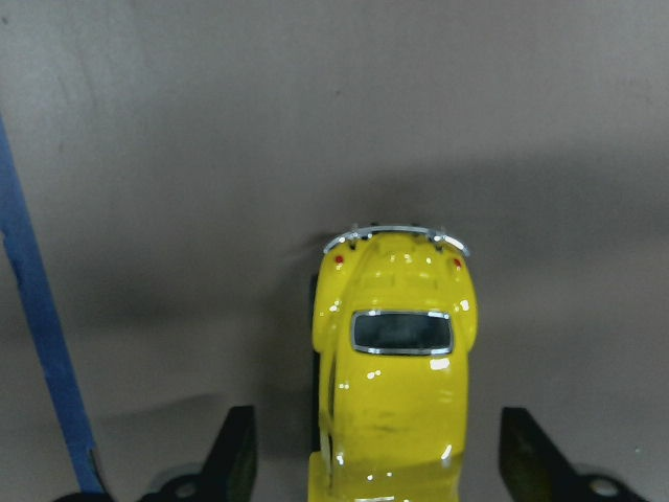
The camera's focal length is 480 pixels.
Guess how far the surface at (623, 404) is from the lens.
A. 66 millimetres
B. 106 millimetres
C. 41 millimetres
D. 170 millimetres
D.
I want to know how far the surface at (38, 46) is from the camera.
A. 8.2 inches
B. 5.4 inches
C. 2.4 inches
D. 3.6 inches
B.
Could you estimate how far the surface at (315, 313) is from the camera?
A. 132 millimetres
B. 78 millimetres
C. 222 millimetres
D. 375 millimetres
A.
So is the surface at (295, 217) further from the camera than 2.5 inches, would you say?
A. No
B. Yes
B.
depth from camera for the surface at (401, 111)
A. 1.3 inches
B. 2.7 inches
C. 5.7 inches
C.
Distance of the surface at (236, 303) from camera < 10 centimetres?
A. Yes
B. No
B.
